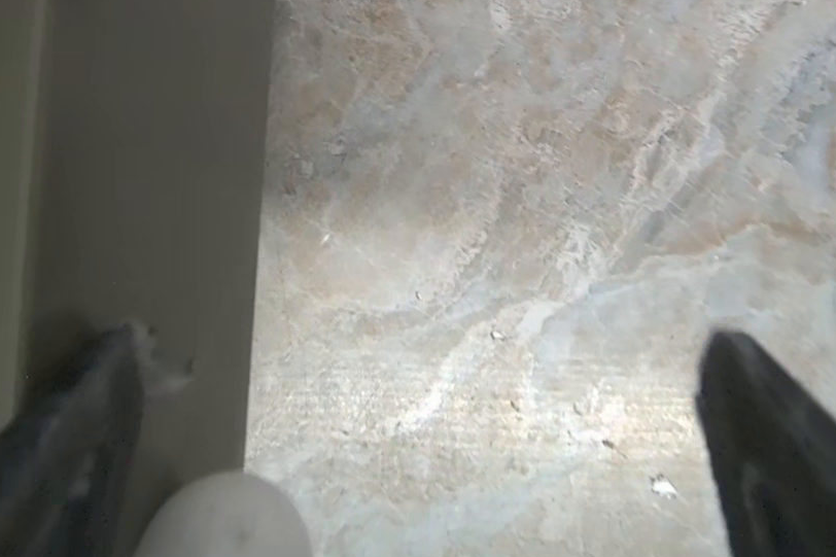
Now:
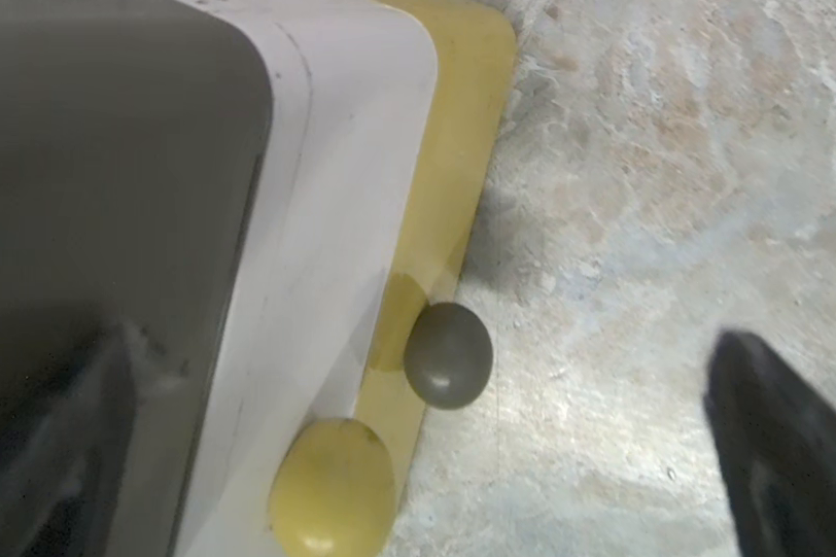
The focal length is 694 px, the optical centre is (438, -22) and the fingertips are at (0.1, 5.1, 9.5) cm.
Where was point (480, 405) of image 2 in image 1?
[268, 290]
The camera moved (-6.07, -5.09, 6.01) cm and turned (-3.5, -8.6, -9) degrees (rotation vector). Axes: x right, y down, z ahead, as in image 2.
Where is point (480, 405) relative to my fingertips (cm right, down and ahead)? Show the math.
Same point in image 1: (268, 290)
Lens distortion: small
Corrected for the turn = (268, 290) rotated by (3.5, 8.6, 9) degrees = (337, 212)
Disparity in y = 212 - 405 = -193 px
Pixels from centre = 212 - (-22) = 234 px
Depth = (focal length * move down - pixels from centre * move ahead) / disparity = (694 * (-5.09) - 234 * 6.01) / (-193) = (-3532.46 - 1406.34) / (-193) = -4938.8 / (-193) = 25.6 cm
Right of the camera: about 1.6 cm
Down from the camera: about 14.7 cm
Offset = (right, down, depth) - fingertips = (1.6, 14.7, 25.6) - (0.1, 5.1, 9.5) = (1.5, 9.6, 16.1) cm
Between the fingers? no
